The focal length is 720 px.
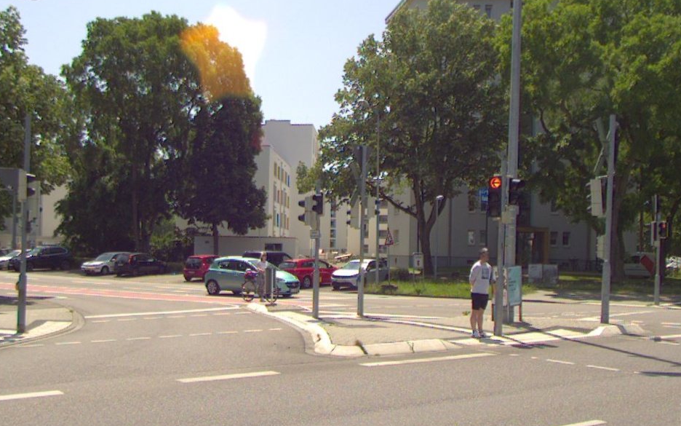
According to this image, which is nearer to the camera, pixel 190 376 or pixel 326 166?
pixel 190 376

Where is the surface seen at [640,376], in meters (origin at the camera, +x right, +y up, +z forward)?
(3.80, -2.02, 9.54)

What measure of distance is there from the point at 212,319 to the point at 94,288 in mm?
12580

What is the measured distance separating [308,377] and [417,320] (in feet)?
25.1

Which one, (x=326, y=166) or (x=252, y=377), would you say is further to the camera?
(x=326, y=166)

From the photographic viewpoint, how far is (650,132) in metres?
40.1

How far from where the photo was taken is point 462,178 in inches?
2095

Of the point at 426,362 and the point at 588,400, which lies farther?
the point at 426,362

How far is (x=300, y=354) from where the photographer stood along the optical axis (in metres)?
10.7

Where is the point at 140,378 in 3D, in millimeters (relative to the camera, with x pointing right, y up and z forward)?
(-2414, -1915, 8352)

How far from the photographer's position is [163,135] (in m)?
64.6

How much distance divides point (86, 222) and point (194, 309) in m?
50.1

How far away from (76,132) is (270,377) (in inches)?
2411

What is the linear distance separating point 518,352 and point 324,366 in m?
3.65

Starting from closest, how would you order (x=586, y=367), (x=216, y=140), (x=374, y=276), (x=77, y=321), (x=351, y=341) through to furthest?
1. (x=586, y=367)
2. (x=351, y=341)
3. (x=77, y=321)
4. (x=374, y=276)
5. (x=216, y=140)

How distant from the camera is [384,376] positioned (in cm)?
897

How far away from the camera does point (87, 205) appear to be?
6182 cm

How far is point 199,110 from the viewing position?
61099 millimetres

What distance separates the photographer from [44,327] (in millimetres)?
14302

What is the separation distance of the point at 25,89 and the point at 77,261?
1242 inches

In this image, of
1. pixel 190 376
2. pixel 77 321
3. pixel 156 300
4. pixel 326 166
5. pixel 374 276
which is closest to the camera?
pixel 190 376

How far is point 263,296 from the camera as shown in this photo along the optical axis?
21.8 metres

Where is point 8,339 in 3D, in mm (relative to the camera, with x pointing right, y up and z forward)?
(-5877, -2140, 12025)
